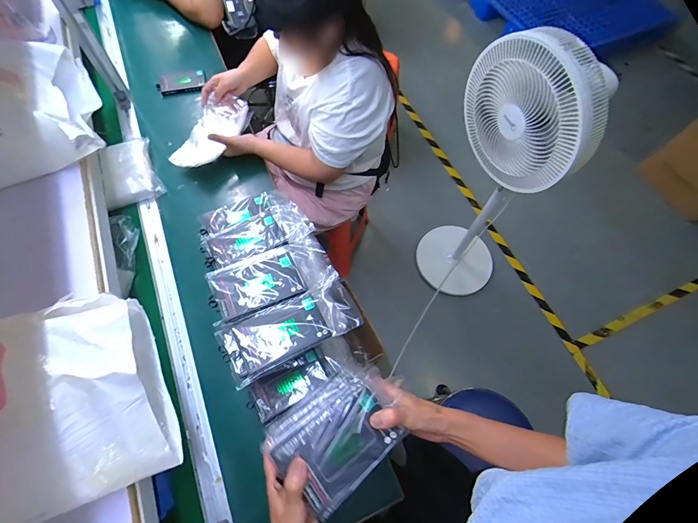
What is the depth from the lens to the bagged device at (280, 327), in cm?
54.4
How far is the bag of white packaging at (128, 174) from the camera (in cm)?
89.5
